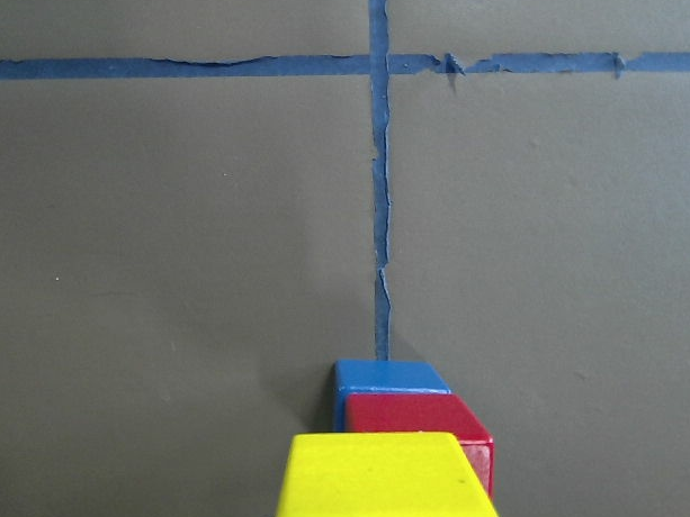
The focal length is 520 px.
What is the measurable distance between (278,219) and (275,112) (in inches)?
2.14

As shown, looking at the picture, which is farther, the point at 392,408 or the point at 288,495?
the point at 392,408

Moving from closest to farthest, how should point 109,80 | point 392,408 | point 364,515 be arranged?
point 364,515
point 392,408
point 109,80

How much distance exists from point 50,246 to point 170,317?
0.071 meters

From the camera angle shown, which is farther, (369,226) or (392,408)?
(369,226)

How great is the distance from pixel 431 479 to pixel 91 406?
20.6 centimetres

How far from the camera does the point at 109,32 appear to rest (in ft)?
0.861

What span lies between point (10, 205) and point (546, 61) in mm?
285

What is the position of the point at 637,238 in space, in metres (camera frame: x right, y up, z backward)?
(0.156, 0.011, -0.281)

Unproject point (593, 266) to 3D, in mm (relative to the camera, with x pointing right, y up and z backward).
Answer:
(133, -5, -281)

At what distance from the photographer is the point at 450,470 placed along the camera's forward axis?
0.141 metres

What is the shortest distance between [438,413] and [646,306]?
5.96 inches

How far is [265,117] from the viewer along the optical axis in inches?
10.55

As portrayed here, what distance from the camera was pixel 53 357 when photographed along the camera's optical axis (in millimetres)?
270

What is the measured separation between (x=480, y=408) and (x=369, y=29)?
0.680 feet

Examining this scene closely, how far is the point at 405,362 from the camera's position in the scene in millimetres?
274

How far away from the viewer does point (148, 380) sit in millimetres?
273

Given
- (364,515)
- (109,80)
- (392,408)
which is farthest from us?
(109,80)

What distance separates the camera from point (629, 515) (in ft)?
0.947

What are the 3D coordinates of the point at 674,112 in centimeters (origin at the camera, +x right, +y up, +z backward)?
(17.5, 7.7, -27.8)

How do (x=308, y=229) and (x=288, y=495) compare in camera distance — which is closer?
(x=288, y=495)

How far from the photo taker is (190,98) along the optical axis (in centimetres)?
26.6

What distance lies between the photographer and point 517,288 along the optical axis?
0.279m
